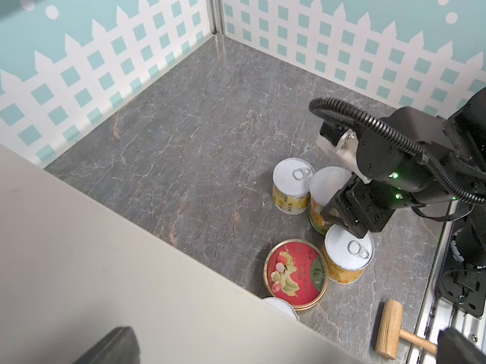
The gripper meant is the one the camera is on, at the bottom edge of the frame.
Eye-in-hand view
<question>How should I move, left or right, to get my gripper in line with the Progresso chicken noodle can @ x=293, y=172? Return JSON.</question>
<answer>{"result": "right"}</answer>
